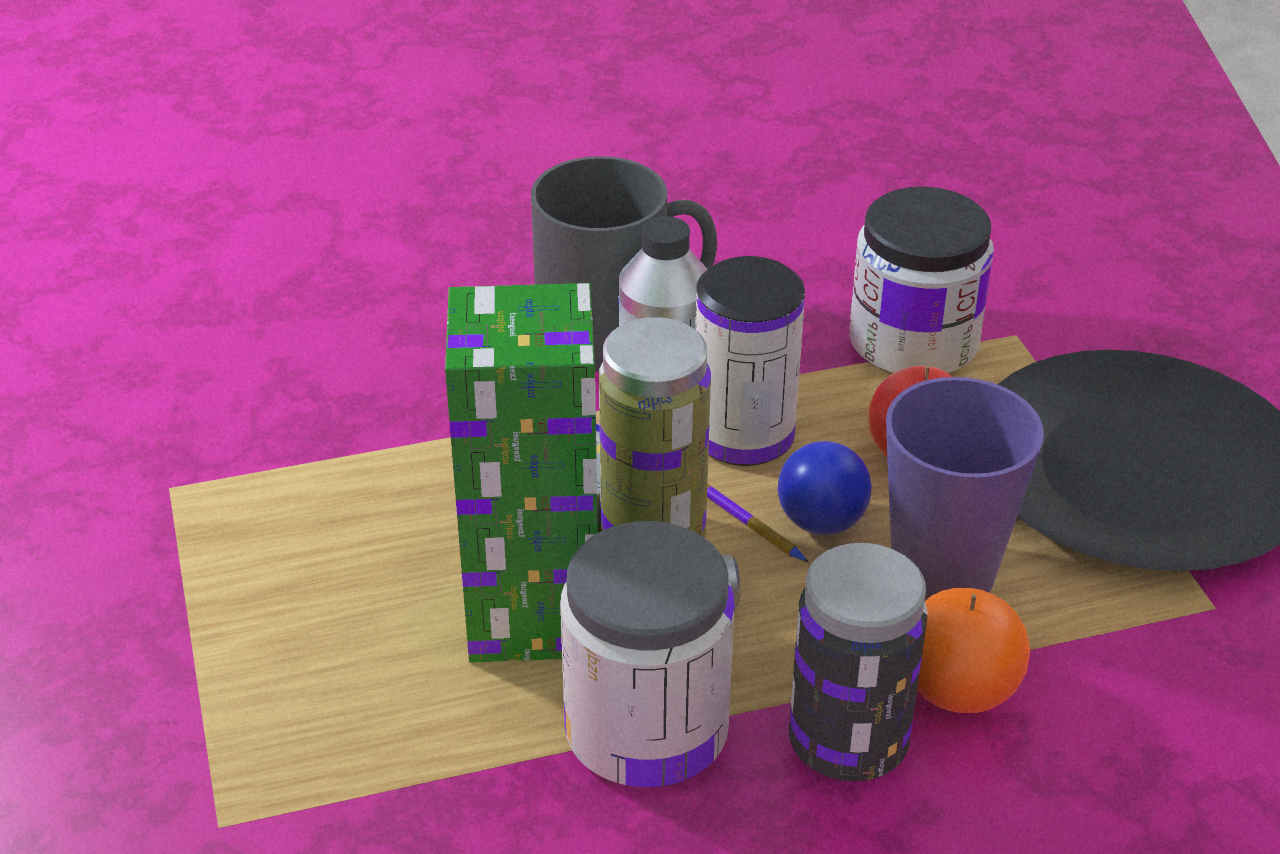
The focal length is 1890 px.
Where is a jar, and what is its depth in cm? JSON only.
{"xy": [857, 661], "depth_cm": 94.0}
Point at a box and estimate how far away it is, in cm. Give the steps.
Position in the image: (520, 457)
Edges: (454, 474), (596, 470)
Span in the image = √((596 − 454)² + (474 − 470)²) = 142 px
Physical span ≈ 7.4 cm
Distance = focal length × physical span ÷ span in the image = 1890 × 7.4 ÷ 142 = 98.5 cm
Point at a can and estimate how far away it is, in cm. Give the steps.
Position in the image: (751, 356)
Edges: (746, 465), (751, 256)
Span in the image = √((751 − 746)² + (465 − 256)²) = 209 px
Physical span ≈ 13.3 cm
Distance = focal length × physical span ÷ span in the image = 1890 × 13.3 ÷ 209 = 120.3 cm
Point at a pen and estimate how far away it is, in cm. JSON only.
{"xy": [754, 523], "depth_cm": 115.1}
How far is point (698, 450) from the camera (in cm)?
107.5
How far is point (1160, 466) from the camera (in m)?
1.197
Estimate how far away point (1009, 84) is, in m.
1.575
